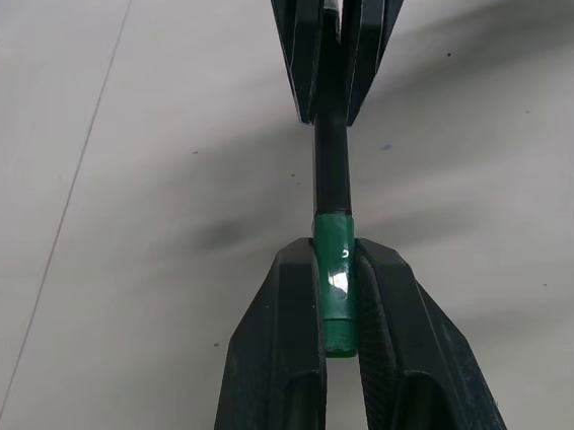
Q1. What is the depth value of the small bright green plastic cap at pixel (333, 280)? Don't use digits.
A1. Nine centimetres.

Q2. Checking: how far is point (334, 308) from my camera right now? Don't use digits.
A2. Nine centimetres.

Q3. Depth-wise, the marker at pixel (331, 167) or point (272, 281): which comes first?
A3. Point (272, 281).

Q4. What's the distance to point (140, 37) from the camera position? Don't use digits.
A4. Thirty-six centimetres.

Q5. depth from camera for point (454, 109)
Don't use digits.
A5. Twenty centimetres.

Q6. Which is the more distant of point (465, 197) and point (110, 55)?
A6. Point (110, 55).

